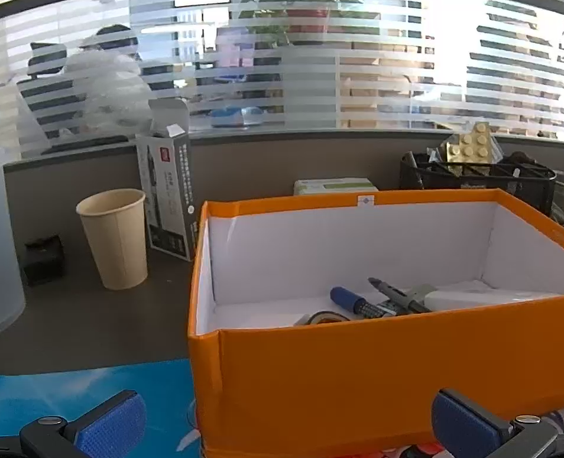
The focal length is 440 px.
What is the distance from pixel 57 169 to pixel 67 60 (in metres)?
0.140

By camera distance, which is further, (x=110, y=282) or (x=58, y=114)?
(x=58, y=114)

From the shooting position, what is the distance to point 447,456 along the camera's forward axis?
0.236m

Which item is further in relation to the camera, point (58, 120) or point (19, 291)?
point (58, 120)

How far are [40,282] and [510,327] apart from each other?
1.608 ft

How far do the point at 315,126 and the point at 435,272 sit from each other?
23.4 cm

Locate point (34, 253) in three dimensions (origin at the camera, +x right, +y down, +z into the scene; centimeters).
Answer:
(-30.6, 2.2, 48.6)

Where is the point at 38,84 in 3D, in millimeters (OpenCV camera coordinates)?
(-305, -191, 477)

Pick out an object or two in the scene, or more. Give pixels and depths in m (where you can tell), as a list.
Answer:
- blue-capped marker [350,301]: 0.390 m
- grey carton [171,198]: 0.485 m
- paper cup [113,245]: 0.430 m
- tape roll [324,318]
- grey marker [400,295]: 0.377 m
- orange box [395,369]: 0.213 m

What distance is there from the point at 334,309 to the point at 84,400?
231 mm

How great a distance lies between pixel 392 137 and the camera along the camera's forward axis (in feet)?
1.785

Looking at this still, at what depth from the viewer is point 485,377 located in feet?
0.732

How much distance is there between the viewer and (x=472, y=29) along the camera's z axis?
505 millimetres

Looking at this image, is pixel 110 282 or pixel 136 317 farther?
pixel 110 282

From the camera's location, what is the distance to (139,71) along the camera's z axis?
49.0 cm

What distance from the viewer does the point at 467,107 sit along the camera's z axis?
54.5 centimetres

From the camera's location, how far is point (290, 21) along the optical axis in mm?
488

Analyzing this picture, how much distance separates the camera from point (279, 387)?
211 millimetres
